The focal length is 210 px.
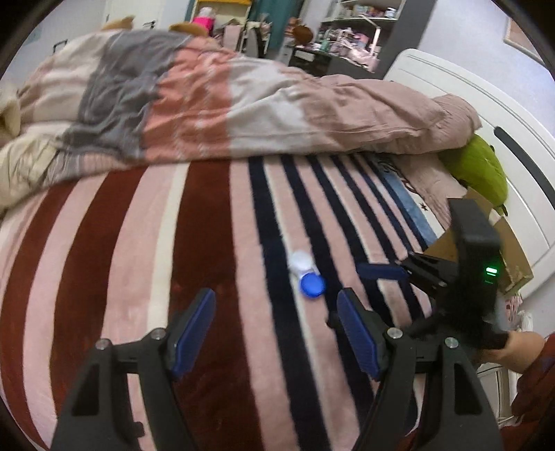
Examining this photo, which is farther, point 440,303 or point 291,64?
point 291,64

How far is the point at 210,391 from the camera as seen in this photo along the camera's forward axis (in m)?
0.145

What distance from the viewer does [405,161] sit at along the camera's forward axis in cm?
55.5

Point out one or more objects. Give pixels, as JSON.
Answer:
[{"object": "cardboard box", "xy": [505, 250]}, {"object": "white headboard", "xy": [486, 121]}, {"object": "green plush", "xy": [482, 170]}]

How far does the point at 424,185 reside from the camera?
1.648 ft

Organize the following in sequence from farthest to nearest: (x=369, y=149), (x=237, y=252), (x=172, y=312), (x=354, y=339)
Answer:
1. (x=369, y=149)
2. (x=237, y=252)
3. (x=172, y=312)
4. (x=354, y=339)

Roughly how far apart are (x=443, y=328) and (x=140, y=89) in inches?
20.80

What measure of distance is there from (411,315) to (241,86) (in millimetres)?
502

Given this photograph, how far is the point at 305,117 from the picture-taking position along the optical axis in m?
0.382

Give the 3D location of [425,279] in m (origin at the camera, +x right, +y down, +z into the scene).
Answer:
(0.147, 0.044, 0.170)

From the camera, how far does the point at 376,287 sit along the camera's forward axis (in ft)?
0.908

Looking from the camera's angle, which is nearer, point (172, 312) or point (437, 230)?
point (172, 312)

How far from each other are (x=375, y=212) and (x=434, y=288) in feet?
0.848

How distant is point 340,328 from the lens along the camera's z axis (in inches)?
8.81

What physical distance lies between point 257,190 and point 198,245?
140 mm

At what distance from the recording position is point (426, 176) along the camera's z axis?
1.652 feet

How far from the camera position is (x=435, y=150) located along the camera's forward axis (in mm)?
490

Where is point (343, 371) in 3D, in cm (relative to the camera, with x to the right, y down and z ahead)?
(7.3, 14.9, 19.0)
